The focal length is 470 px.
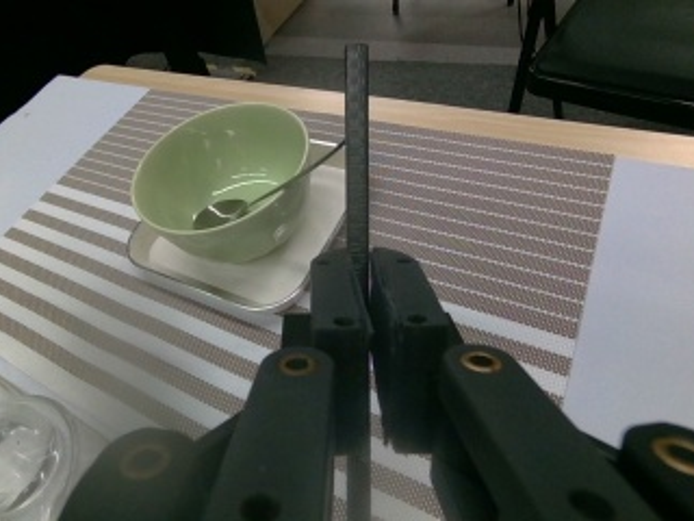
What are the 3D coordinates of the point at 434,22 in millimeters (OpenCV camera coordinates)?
(321, -878, 1750)

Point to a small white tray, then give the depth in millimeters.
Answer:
(280, 270), 320 millimeters

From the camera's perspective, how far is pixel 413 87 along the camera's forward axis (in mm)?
1532

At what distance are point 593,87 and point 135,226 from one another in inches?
29.67

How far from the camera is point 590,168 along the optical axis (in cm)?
33.4

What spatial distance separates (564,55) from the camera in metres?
0.828

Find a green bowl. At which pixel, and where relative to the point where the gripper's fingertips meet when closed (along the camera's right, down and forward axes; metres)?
(217, 163), offset (-0.099, -0.079, 0.237)

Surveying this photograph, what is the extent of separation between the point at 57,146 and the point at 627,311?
522mm

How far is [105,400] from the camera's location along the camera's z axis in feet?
0.939

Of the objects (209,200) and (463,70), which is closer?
(209,200)

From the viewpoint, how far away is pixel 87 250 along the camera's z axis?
0.369 metres

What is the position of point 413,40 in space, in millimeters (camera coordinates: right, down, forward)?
(236, -793, 1704)

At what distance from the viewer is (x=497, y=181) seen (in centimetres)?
34.1

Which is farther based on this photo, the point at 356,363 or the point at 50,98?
the point at 50,98

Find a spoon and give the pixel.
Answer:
(233, 207)

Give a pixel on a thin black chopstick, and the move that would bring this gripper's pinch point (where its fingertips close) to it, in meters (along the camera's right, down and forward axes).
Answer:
(354, 142), offset (0.000, -0.038, 0.016)

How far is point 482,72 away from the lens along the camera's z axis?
4.977 ft

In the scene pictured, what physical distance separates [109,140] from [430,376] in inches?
18.86

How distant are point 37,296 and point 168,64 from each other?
1.597 m

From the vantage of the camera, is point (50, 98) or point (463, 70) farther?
point (463, 70)

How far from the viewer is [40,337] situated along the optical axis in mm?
324
